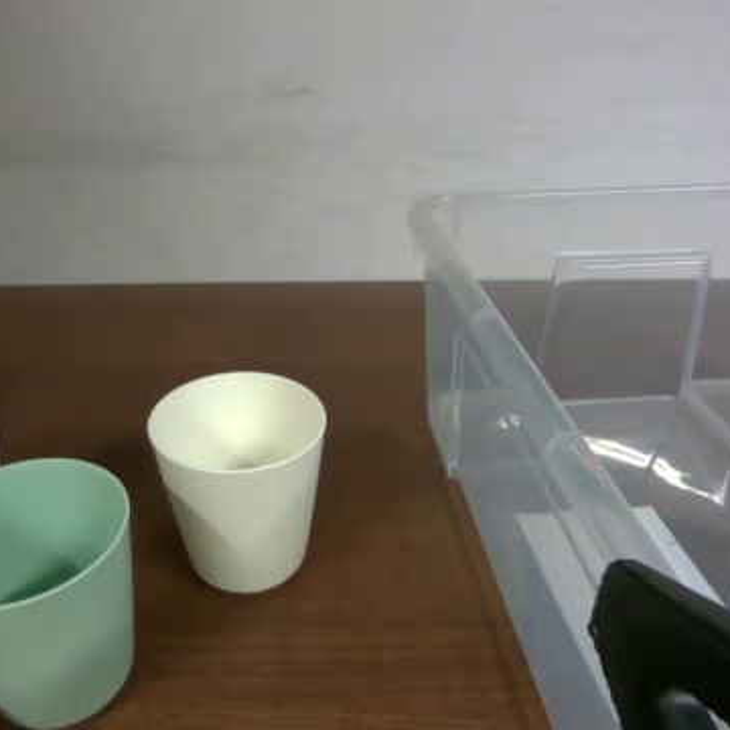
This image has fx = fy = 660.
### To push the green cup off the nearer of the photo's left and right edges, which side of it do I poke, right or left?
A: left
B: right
B

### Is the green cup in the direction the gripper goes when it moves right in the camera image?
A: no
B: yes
A

